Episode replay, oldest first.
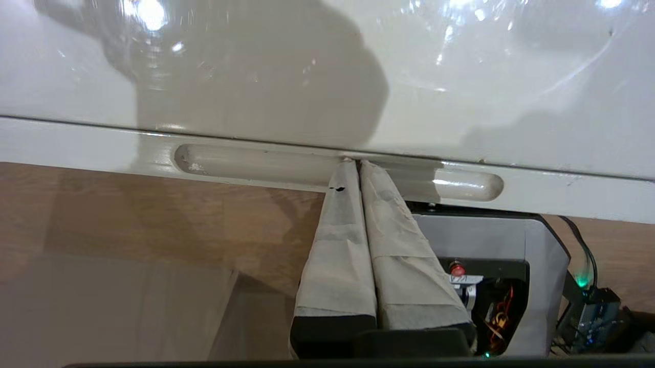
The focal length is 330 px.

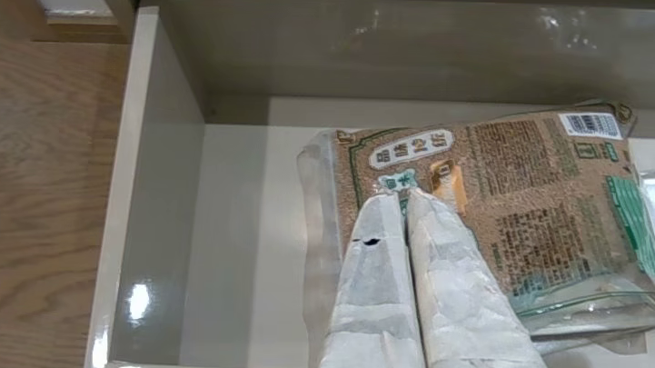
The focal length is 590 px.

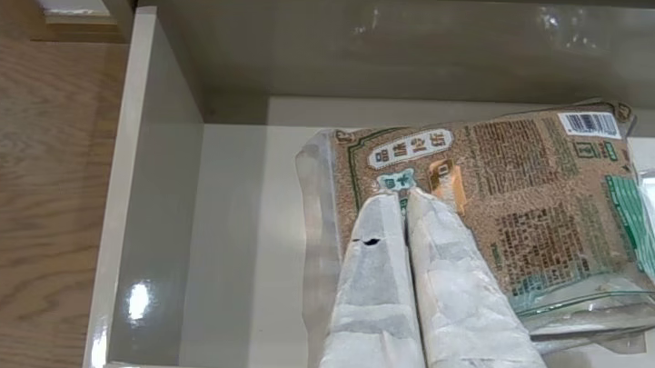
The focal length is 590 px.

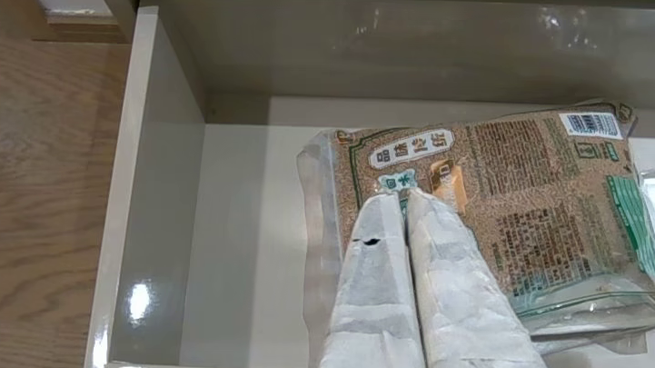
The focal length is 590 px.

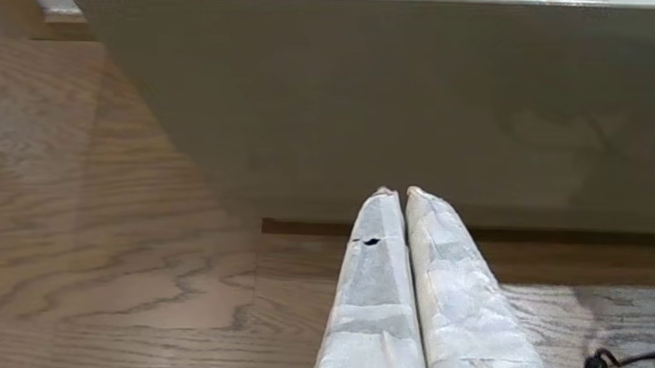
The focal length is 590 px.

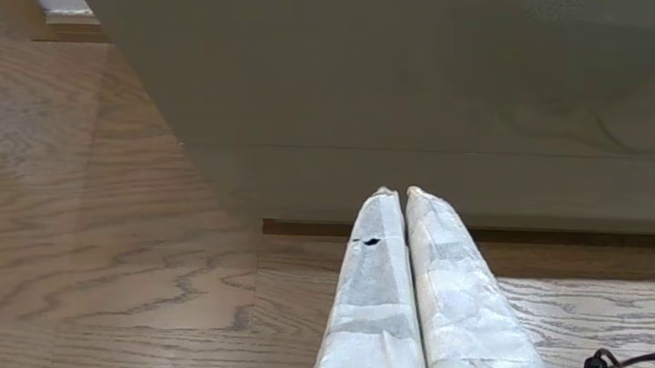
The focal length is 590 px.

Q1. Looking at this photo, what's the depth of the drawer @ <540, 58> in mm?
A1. It's 454 millimetres away.

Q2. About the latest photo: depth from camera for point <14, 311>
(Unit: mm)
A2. Somewhere near 942 millimetres.

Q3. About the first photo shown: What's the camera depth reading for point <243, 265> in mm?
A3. 922 millimetres from the camera.

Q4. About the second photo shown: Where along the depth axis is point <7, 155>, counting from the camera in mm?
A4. Roughly 1040 millimetres from the viewpoint.

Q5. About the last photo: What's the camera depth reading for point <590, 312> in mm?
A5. Roughly 899 millimetres from the viewpoint.

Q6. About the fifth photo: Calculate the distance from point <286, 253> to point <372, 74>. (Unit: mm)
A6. About 518 millimetres apart.

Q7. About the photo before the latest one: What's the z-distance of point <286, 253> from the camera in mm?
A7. It's 953 millimetres away.

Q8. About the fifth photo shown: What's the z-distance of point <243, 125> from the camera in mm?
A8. It's roughly 593 millimetres from the lens.

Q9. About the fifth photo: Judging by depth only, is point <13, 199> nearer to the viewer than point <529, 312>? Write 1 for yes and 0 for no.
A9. 0

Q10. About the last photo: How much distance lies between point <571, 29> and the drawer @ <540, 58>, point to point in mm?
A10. Roughly 38 millimetres in a straight line.

